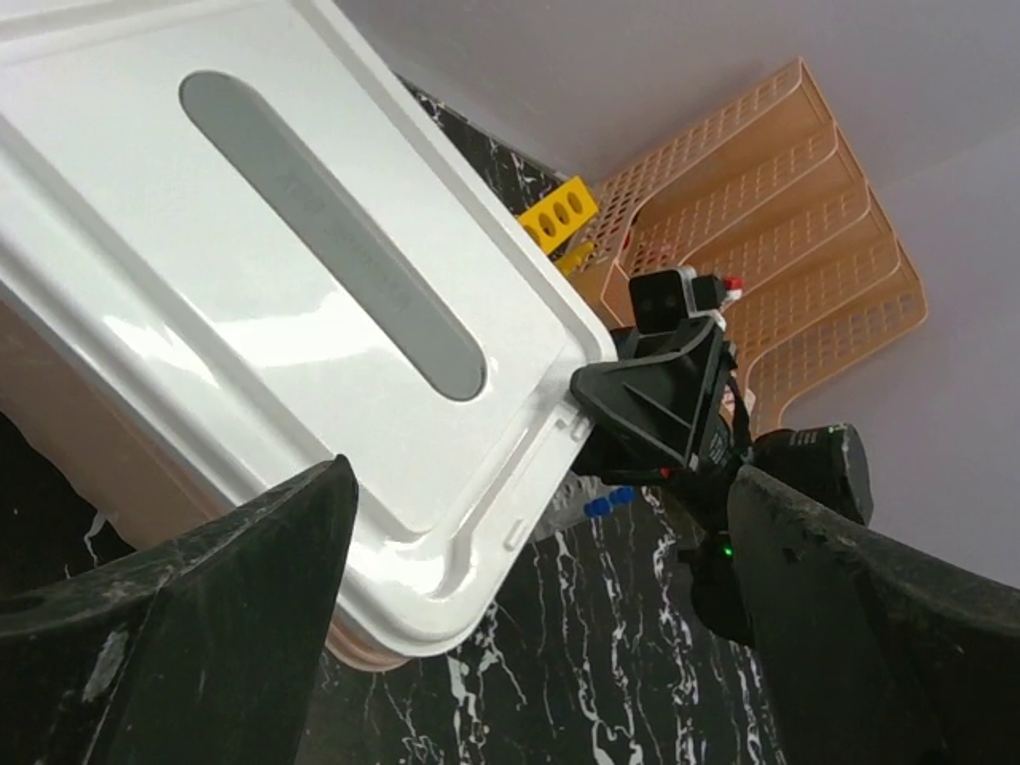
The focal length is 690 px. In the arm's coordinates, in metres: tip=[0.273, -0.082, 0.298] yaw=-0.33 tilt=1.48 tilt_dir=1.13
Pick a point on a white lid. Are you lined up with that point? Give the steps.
White lid: pixel (88, 158)
Where the gripper would land if it went straight down: (236, 581)
Offset right in the picture: about -0.087 m
Offset up in the picture: about 0.130 m
Picture right, in the arm's axes = (cos(yaw), sin(yaw)) = (cos(-0.33), sin(-0.33)) = (0.946, -0.324)
Picture up, in the arm's axes = (-sin(yaw), cos(yaw)) = (0.324, 0.946)
Move = offset right * picture right + offset up * picture up = -0.087 * (0.946, -0.324) + 0.130 * (0.324, 0.946) = (-0.040, 0.151) m
Target = tip + move = (0.273, -0.082) + (-0.040, 0.151) = (0.233, 0.069) m
Distance to move = sqrt((-0.040)^2 + 0.151^2) = 0.156 m
Lined up (within 0.02 m)? 0.156 >= 0.02, so no
